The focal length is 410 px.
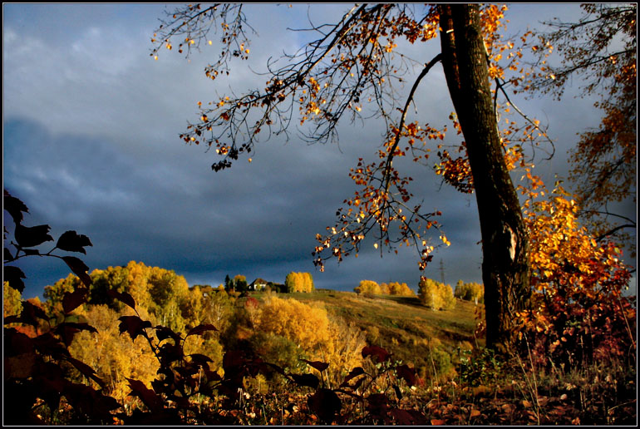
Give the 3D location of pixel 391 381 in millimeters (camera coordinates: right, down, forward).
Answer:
(851, 1994, 4848)

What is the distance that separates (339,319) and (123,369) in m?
30.6

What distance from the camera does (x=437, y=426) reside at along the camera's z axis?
252 cm

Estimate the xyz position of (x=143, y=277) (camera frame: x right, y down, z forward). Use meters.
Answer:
(-19.79, 7.03, 45.38)

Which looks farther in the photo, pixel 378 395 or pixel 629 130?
pixel 629 130

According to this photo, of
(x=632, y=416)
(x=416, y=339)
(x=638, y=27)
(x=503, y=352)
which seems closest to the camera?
(x=632, y=416)

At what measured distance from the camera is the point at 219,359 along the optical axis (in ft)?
117

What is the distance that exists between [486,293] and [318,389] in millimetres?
4988

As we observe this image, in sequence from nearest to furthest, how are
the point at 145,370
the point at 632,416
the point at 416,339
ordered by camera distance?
the point at 632,416, the point at 145,370, the point at 416,339

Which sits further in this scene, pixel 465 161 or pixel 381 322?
pixel 381 322

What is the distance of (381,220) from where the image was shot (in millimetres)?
8359

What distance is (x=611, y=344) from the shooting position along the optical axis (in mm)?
6891

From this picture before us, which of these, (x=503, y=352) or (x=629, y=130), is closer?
(x=503, y=352)

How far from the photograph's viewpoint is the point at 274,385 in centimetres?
431

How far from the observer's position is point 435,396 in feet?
14.2

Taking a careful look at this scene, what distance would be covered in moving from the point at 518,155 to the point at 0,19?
8907 mm

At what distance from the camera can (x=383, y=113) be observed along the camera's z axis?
8.02 metres

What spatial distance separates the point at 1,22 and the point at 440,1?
609 centimetres

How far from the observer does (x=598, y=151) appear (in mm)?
11523

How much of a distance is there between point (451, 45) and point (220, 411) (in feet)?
21.6

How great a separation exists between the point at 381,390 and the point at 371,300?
2982 inches

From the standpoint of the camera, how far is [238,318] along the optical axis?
47594mm

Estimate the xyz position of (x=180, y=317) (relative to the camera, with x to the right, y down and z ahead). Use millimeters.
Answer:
(-13448, 9915, 39125)
